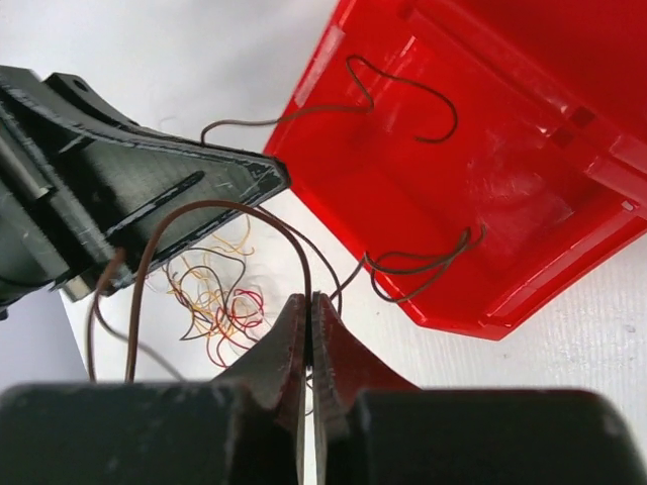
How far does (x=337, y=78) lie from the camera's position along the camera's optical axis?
0.252 meters

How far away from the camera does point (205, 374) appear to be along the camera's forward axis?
0.541 meters

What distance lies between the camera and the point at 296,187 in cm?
26.2

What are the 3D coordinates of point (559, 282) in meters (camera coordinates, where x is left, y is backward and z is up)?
(-0.125, -0.234, -0.021)

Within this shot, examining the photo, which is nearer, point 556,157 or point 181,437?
point 181,437

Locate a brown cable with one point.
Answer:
(218, 203)

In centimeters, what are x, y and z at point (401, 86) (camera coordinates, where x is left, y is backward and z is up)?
(-5.1, -28.8, 10.3)

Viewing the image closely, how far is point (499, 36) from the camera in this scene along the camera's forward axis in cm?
17.8

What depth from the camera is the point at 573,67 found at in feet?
0.757

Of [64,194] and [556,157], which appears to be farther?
[556,157]

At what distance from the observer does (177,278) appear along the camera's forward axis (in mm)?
516

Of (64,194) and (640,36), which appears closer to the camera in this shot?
(64,194)

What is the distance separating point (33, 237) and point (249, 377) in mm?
153

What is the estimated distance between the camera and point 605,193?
0.729 feet

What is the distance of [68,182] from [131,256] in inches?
1.64

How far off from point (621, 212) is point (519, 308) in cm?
7.4

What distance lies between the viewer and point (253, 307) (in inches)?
17.58

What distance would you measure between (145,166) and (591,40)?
0.753 feet
